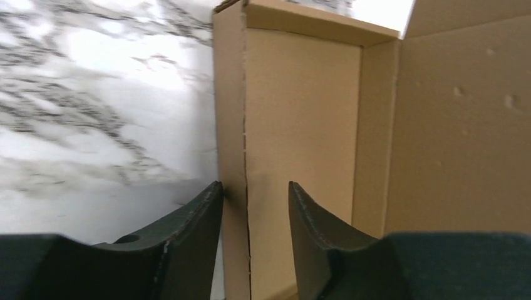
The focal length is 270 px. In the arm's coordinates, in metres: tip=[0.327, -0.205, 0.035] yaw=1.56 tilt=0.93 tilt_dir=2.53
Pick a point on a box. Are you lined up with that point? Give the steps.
Box: at (375, 117)
Spot straight below the gripper: (236, 180)
Error right in the picture ≈ 0.114 m
Error up in the picture ≈ 0.037 m
Picture right, in the arm's axes = (cos(yaw), sin(yaw)) = (cos(1.56), sin(1.56)) = (0.011, 1.000)
Picture up, in the arm's axes = (-sin(yaw), cos(yaw)) = (-1.000, 0.011)
Move = error right * picture right + error up * picture up = 0.114 * (0.011, 1.000) + 0.037 * (-1.000, 0.011) = (-0.036, 0.114) m
Goal = tip + move = (0.327, -0.205) + (-0.036, 0.114) = (0.291, -0.091) m
Distance to move = sqrt((-0.036)^2 + 0.114^2) = 0.120 m
Lined up (within 0.02 m)? 0.120 >= 0.02, so no
